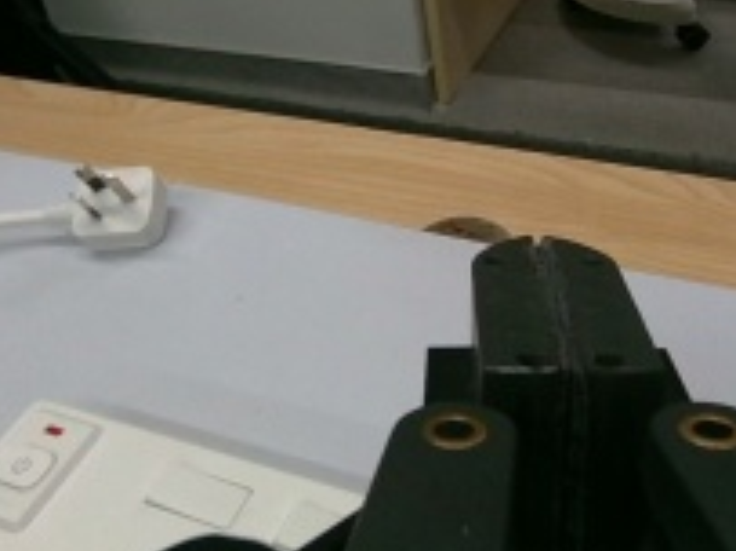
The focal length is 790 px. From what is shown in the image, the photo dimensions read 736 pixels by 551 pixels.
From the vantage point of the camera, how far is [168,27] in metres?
1.654

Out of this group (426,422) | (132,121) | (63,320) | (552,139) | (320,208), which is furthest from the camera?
(552,139)

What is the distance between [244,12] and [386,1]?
0.995 feet

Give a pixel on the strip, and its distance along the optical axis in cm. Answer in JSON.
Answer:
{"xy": [117, 545], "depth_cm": 23.0}

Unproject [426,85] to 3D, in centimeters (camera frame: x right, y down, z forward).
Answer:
(11.7, -37.3, 153.0)

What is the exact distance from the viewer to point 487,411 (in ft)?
0.248

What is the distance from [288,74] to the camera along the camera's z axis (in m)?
1.627

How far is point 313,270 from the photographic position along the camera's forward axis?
1.111ft

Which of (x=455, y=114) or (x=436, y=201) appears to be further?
(x=455, y=114)

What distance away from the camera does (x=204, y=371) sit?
308 mm

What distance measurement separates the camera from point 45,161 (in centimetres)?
44.1

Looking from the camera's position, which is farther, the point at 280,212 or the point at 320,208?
the point at 320,208

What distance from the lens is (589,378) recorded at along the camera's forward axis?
3.05 inches

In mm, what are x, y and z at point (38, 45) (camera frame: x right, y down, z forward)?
(-599, -425, 1519)

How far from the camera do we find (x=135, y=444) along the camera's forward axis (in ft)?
0.838

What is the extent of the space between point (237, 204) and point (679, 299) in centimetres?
20.6

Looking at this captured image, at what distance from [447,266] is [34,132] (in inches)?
12.06

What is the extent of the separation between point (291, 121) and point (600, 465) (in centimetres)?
41.3
